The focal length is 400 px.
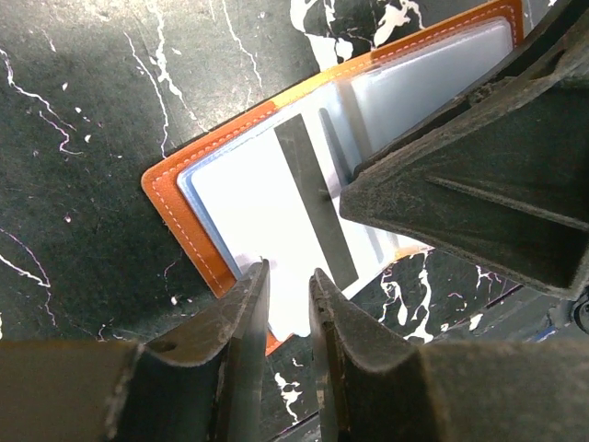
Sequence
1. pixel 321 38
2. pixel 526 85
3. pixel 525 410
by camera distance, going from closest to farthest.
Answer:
pixel 525 410 → pixel 526 85 → pixel 321 38

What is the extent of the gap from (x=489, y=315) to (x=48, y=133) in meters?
0.279

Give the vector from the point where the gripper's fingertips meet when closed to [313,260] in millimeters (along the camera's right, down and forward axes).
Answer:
(11, -2, 29)

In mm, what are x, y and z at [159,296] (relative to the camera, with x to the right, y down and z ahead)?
(-55, 31, 163)

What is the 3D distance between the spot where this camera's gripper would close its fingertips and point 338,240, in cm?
3.8

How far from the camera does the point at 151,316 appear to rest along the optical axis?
0.540ft

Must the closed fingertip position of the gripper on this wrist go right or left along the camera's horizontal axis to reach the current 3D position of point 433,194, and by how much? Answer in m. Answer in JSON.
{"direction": "right", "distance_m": 0.049}

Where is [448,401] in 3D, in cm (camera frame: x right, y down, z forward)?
(1.2, 1.4, 3.1)

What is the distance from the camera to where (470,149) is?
121mm

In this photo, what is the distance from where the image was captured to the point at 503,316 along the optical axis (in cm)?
28.5

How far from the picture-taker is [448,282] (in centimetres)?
24.1

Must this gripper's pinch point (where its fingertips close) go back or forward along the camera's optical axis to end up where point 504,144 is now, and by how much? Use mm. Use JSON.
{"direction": "back", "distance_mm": 34}

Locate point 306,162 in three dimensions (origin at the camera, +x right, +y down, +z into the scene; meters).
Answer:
(0.005, -0.023, 0.160)

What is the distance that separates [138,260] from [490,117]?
13.0cm

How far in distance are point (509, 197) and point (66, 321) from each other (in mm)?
161

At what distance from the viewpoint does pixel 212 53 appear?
13.8 centimetres

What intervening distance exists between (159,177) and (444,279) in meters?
0.175

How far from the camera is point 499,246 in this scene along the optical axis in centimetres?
12.9

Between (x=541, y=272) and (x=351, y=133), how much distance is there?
84 mm

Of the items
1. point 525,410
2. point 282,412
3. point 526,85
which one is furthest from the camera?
point 282,412

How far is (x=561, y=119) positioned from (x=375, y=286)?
129 mm

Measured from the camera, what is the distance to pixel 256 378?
0.113 meters

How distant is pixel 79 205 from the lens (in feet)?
0.451

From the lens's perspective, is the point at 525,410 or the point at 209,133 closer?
the point at 525,410

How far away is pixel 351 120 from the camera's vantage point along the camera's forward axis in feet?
0.528

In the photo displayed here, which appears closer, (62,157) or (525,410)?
(525,410)

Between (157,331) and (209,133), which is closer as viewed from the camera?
(209,133)
